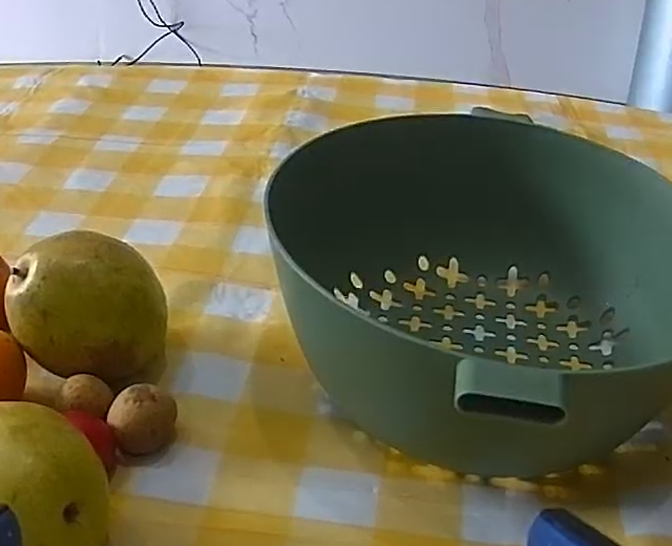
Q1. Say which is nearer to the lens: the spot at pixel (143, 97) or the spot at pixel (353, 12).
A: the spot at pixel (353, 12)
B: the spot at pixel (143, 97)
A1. B: the spot at pixel (143, 97)

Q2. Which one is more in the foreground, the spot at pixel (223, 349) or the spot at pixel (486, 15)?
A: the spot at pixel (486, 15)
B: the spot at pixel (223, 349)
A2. B: the spot at pixel (223, 349)

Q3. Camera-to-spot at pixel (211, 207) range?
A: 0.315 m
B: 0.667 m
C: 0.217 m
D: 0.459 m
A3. D: 0.459 m

